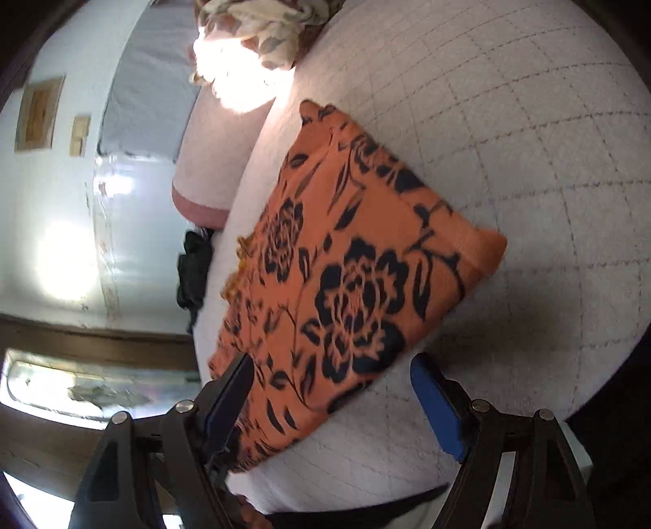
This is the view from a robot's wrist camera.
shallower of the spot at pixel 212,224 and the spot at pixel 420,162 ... The spot at pixel 420,162.
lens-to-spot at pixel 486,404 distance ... 6.9 cm.
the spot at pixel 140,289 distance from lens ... 104.8 cm.
